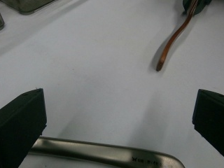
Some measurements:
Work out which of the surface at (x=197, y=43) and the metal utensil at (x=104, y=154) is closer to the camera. metal utensil at (x=104, y=154)
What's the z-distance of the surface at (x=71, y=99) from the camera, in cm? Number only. 13.0
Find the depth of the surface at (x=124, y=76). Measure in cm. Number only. 15.5
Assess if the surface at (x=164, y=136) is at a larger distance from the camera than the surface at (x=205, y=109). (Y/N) Y
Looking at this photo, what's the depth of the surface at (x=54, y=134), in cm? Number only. 11.1
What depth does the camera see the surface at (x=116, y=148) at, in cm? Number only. 11.0
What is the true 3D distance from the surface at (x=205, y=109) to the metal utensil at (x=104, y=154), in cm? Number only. 6.9
